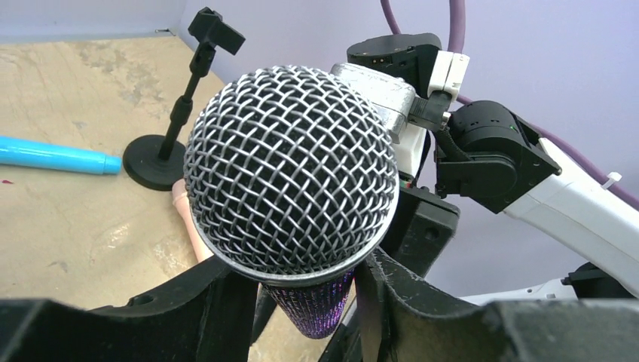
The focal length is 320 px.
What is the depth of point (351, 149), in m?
0.074
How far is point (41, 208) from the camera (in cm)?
40.6
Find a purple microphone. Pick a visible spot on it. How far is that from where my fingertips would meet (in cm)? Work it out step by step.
Where the fingertips would meet: at (307, 237), depth ≈ 14.8 cm
Purple microphone: at (291, 167), depth ≈ 7.0 cm
Ahead = object depth - fingertip depth = 7.0 - 14.8 = -7.8 cm
Right of the fingertips ≈ 0.1 cm
Down from the fingertips ≈ -2.8 cm
Straight-line distance = √(ahead² + right² + down²) = √((-7.8)² + 0.1² + (-2.8)²) = 8.3 cm
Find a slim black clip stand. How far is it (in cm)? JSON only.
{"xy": [154, 154], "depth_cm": 52.8}
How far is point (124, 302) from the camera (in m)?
0.399
